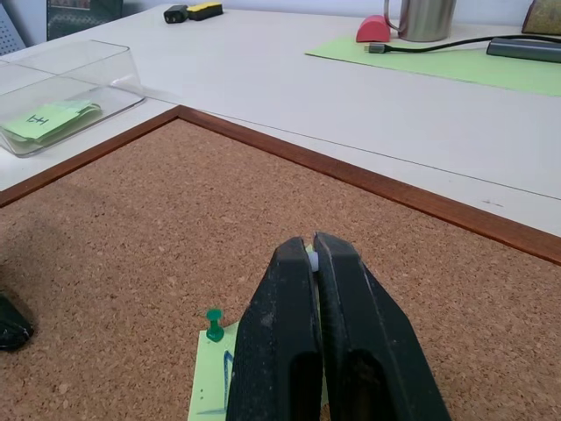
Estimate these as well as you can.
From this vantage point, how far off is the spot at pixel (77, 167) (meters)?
~0.269 meters.
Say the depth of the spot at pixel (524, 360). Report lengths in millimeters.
~132 millimeters.
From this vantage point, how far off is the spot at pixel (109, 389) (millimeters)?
~137 millimeters.
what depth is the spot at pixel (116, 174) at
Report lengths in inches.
~10.1 inches.
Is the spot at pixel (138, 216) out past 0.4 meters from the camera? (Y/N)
N.
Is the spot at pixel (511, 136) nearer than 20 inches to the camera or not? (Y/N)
Y.
